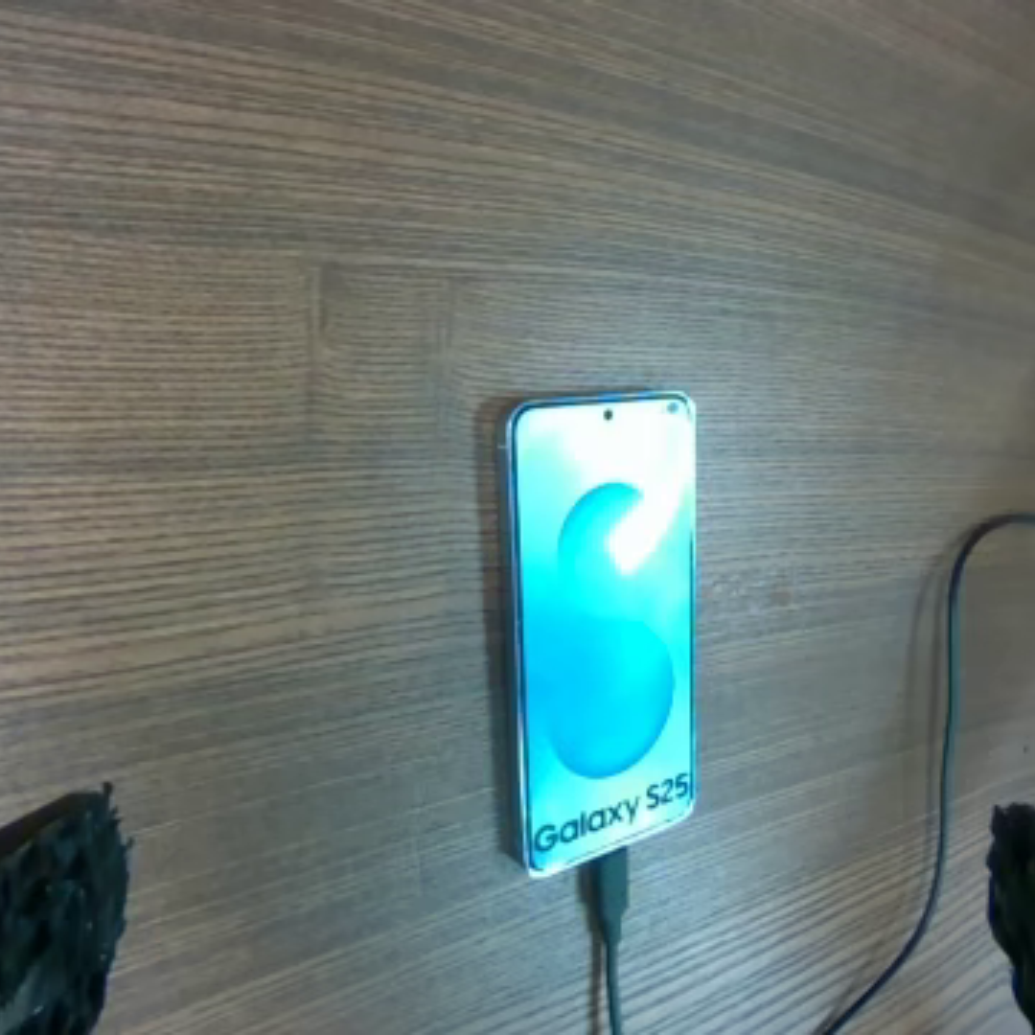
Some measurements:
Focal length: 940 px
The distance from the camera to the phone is 0.276 metres.
